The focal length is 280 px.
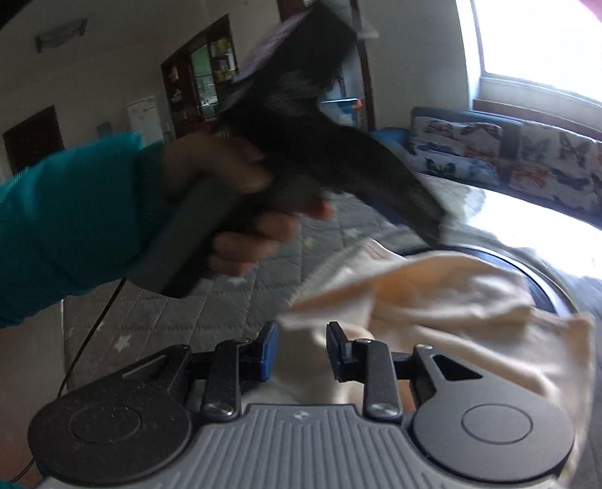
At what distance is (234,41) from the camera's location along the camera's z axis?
2397 mm

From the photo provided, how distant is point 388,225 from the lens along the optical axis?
379 mm

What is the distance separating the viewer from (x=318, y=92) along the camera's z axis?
10.4cm

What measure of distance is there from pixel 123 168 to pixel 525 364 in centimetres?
32.0

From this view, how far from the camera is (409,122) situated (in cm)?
177.5

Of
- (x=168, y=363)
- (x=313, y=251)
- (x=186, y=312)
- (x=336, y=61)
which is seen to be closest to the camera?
(x=168, y=363)

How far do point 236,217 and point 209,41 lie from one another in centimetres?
395.3

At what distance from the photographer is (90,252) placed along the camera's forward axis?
0.459 ft

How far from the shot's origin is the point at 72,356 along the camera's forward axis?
0.789ft

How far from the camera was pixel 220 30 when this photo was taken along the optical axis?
239.5cm

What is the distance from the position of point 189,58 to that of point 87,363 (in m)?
4.57

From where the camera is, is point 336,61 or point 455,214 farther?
point 455,214

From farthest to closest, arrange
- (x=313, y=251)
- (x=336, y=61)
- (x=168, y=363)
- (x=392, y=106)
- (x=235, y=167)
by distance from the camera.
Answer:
(x=392, y=106) → (x=313, y=251) → (x=235, y=167) → (x=336, y=61) → (x=168, y=363)

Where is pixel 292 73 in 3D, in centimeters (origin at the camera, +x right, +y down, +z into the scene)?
(-0.3, -7.8, 9.6)

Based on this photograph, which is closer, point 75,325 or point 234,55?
point 75,325

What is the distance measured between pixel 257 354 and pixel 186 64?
476.0 centimetres

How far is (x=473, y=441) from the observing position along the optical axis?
0.04 metres

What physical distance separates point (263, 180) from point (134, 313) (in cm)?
26.9

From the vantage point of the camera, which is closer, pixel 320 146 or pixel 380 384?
pixel 380 384

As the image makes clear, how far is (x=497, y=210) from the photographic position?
0.38 metres

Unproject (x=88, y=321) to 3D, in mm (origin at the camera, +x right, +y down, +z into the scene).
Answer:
(-286, 79, 292)

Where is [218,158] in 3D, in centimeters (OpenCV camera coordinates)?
(-4.1, -5.2, 12.9)

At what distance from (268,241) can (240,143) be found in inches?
2.27
